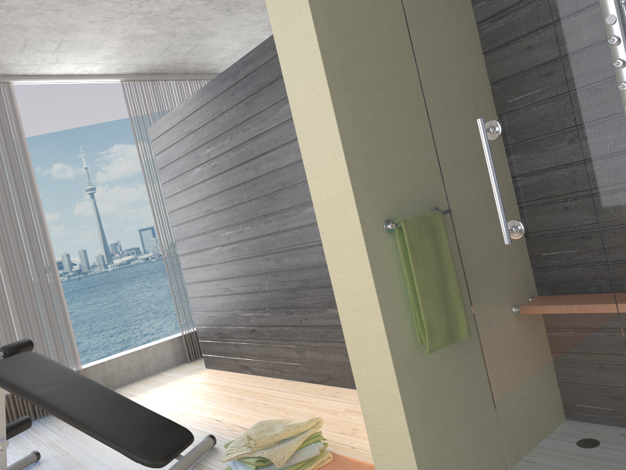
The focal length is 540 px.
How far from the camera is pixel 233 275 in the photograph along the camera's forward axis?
405cm

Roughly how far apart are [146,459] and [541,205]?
2097mm

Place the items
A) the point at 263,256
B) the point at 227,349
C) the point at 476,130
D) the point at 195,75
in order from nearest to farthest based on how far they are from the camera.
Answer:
the point at 476,130, the point at 263,256, the point at 227,349, the point at 195,75

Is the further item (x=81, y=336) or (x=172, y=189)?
(x=81, y=336)

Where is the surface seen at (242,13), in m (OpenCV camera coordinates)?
(-0.56, -1.76, 4.31)

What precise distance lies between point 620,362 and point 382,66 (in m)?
1.13

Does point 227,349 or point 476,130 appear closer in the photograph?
point 476,130

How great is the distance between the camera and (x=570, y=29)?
1.11m

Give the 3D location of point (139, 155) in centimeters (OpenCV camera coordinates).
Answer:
(-163, -75, 508)

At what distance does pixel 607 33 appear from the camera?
3.46 ft

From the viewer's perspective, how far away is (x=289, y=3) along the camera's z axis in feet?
5.56

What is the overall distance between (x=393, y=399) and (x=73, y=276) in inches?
1333

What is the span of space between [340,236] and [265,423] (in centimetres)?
120

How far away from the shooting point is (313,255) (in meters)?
3.27

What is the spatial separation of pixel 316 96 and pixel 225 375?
3.13 meters

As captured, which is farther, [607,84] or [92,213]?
[92,213]

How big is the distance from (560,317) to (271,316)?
106 inches

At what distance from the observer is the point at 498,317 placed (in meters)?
1.37

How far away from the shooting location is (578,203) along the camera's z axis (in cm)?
116

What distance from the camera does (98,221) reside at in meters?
32.5

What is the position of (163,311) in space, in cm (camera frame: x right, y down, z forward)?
(-909, 467, 3298)

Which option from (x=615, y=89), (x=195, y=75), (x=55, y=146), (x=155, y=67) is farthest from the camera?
(x=55, y=146)

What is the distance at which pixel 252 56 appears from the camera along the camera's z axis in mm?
3351
